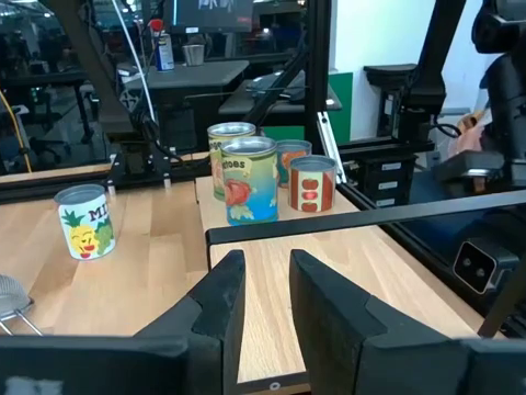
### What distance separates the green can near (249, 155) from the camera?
Maybe 400 millimeters.

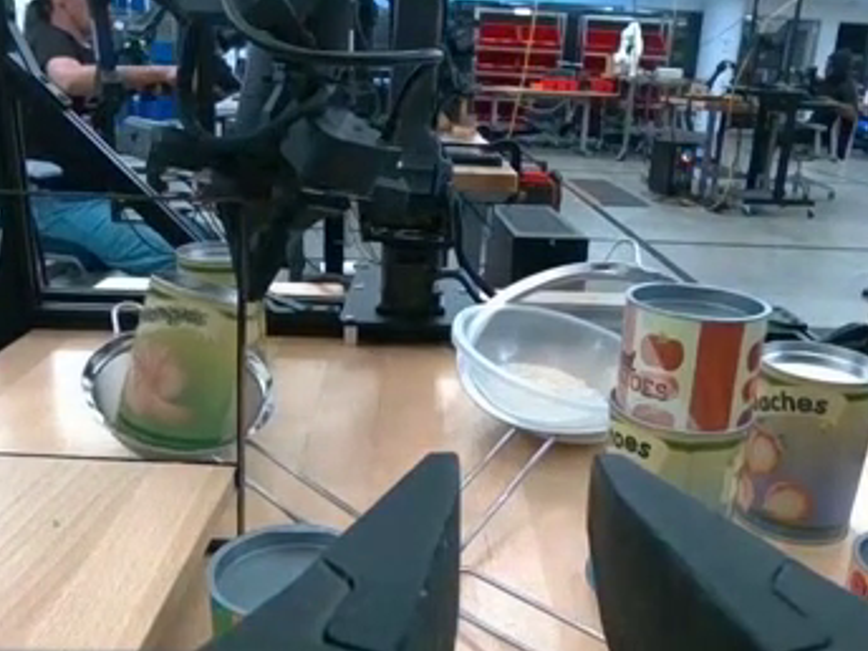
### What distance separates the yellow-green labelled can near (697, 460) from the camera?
Maybe 366 millimeters.

